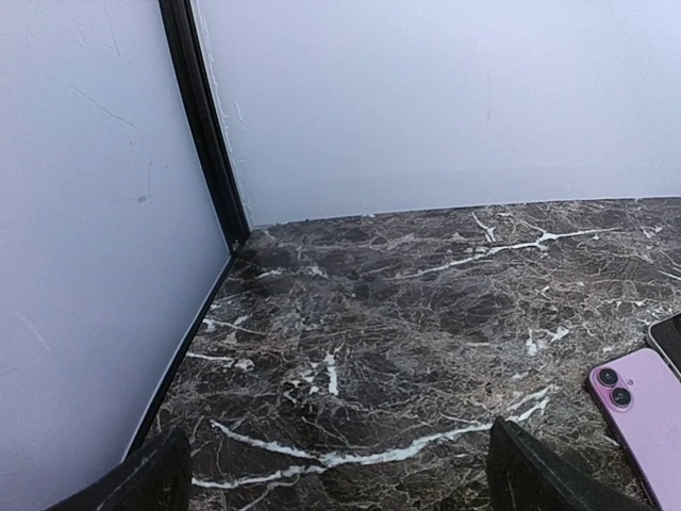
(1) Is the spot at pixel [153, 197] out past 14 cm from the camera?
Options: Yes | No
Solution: Yes
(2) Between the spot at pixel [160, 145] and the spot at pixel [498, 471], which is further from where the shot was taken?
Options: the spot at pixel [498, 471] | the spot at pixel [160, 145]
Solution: the spot at pixel [160, 145]
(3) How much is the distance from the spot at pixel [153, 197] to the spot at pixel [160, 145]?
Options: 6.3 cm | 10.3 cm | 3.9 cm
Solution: 6.3 cm
